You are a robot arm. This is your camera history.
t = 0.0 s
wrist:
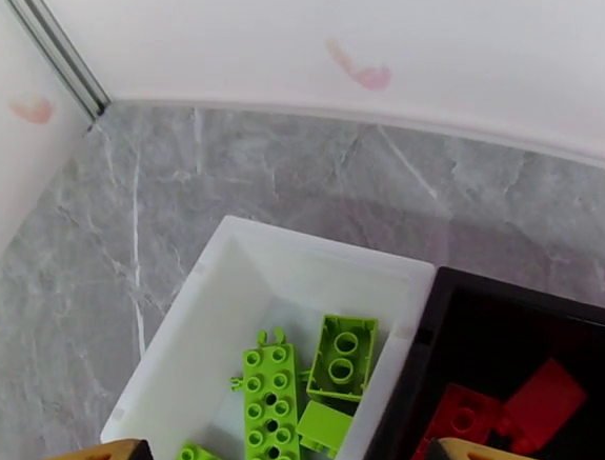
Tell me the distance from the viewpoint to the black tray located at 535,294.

172 mm

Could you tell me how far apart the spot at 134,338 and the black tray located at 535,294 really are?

276 mm

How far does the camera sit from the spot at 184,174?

403 mm

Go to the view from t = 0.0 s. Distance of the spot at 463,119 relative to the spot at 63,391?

404 mm

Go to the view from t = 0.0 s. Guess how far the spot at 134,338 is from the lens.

313 mm

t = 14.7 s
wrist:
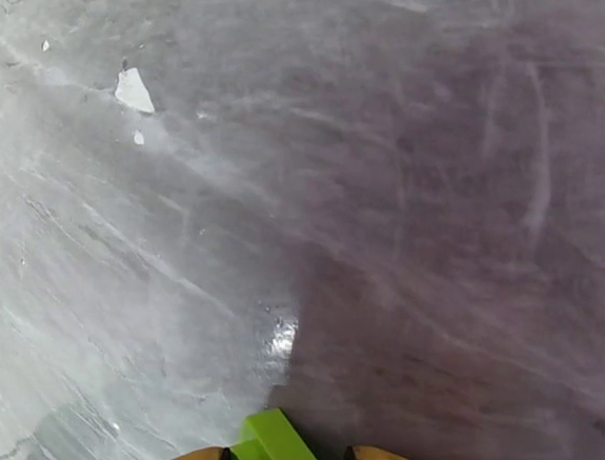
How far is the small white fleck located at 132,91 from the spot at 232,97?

27 mm

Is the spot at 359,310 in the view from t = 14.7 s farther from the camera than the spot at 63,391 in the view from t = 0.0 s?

No

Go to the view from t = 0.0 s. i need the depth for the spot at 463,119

353 mm

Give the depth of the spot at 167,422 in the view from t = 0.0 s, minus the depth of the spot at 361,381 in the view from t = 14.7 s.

132 mm

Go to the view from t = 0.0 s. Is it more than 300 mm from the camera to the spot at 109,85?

Yes

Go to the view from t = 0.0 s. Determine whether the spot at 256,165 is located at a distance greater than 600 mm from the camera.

No

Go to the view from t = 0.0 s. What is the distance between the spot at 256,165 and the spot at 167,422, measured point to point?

231 mm

